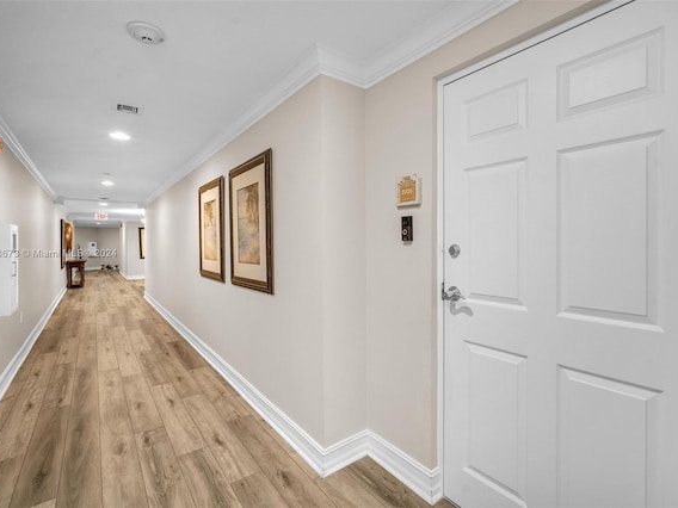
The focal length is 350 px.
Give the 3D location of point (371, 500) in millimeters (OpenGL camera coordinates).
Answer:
(166, -1235, -1770)

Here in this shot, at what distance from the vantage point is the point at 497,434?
1533 mm

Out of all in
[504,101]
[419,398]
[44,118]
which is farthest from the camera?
[44,118]

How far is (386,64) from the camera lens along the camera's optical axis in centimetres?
194

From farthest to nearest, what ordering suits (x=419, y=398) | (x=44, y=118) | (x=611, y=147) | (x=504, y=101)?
(x=44, y=118) > (x=419, y=398) > (x=504, y=101) > (x=611, y=147)

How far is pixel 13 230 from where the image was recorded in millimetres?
2993

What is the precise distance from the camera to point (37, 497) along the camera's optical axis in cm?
181

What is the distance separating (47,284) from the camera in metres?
6.02

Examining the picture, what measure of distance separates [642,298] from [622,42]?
0.84 m

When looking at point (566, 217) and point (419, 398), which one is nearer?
point (566, 217)

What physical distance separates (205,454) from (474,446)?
1557mm

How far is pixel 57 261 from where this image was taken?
25.2 feet

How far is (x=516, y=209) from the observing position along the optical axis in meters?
1.44

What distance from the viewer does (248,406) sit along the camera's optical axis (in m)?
2.81

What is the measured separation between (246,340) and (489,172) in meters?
2.30

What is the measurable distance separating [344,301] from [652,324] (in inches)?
53.2

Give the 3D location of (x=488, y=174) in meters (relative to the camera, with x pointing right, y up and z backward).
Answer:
(0.65, 0.34, -1.52)

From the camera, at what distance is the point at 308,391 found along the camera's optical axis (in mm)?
2137

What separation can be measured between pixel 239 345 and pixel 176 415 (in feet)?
2.30

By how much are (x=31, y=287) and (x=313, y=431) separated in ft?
15.0

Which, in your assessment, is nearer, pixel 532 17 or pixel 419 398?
pixel 532 17

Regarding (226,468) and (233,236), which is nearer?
(226,468)

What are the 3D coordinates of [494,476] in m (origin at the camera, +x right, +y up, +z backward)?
(0.69, -0.98, -1.55)
